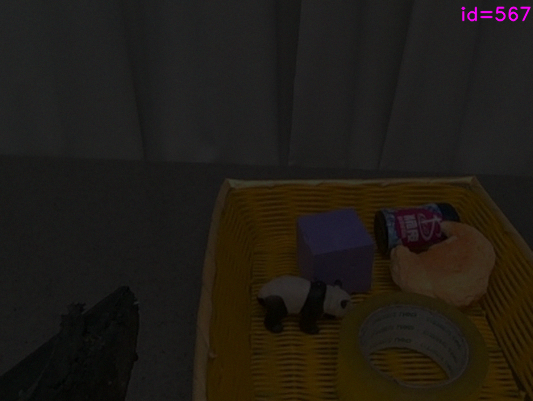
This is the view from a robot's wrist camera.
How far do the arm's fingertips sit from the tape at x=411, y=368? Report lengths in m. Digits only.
0.358

